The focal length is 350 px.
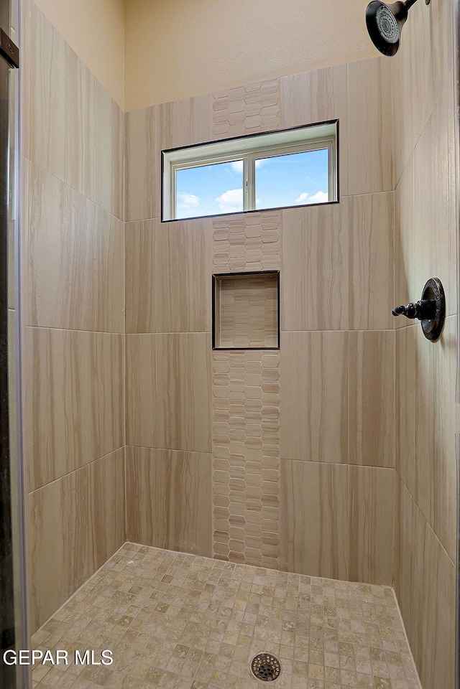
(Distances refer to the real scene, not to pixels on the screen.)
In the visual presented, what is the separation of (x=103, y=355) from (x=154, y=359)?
246mm

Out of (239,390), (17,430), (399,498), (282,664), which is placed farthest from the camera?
(239,390)

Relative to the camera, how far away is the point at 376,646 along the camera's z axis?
3.91 feet

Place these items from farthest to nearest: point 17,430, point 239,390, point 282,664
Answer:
point 239,390, point 282,664, point 17,430

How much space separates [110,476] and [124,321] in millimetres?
769

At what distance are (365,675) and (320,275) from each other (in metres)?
1.40

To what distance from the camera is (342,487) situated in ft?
5.02

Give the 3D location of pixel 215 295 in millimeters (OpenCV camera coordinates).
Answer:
(-71, -236, 1697)

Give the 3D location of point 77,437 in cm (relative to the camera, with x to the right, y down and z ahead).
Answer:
(-64, 39, 149)

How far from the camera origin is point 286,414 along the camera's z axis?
1600 millimetres

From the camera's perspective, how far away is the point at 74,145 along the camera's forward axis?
147 centimetres

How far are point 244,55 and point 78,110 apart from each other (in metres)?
0.84

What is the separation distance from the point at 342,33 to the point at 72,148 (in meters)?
1.28

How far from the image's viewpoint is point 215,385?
1.69 metres

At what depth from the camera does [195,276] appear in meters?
1.71

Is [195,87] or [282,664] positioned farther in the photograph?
[195,87]

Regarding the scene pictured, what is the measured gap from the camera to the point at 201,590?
57.8 inches

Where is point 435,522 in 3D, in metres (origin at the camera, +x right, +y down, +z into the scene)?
(0.53, 0.46, 0.92)

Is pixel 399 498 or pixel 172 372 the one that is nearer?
pixel 399 498

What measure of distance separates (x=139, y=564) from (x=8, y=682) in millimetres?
950

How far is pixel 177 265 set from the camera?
1735 mm

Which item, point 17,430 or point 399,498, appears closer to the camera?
point 17,430

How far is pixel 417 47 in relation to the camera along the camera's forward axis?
1095mm
